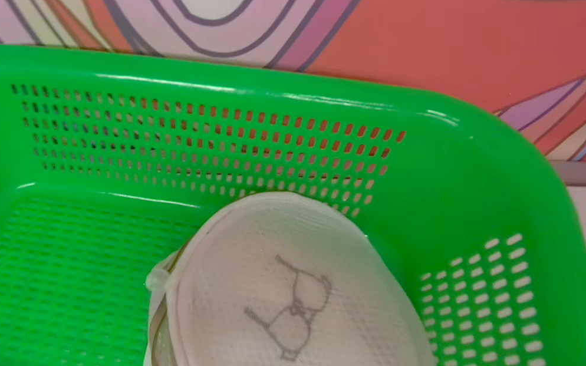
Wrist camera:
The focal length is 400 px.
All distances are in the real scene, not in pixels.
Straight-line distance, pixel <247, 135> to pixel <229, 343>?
121 millimeters
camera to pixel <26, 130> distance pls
250 millimeters
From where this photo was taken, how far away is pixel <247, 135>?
260 millimeters
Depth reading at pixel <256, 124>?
255 millimeters
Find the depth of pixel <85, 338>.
230 millimeters
